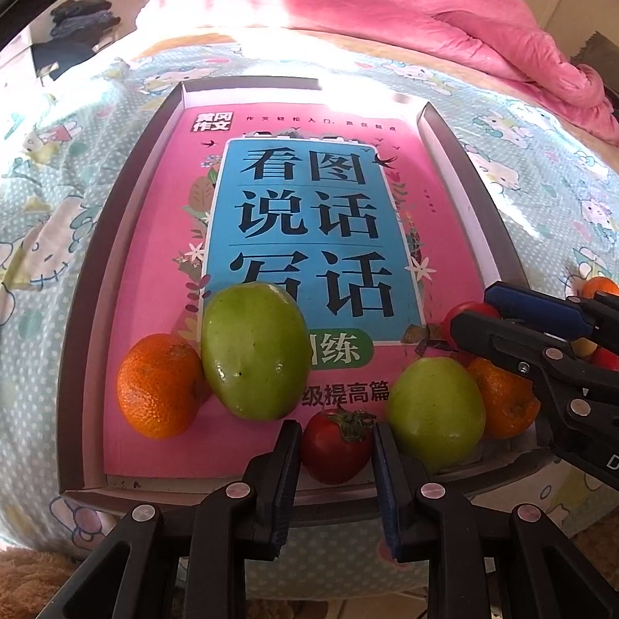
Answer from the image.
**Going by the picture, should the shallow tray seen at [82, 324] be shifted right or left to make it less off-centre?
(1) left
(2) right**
2

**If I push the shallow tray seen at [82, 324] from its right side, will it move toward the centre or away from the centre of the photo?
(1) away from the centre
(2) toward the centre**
1

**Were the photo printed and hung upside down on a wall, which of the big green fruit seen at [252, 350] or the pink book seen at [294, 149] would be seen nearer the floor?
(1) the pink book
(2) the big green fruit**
1

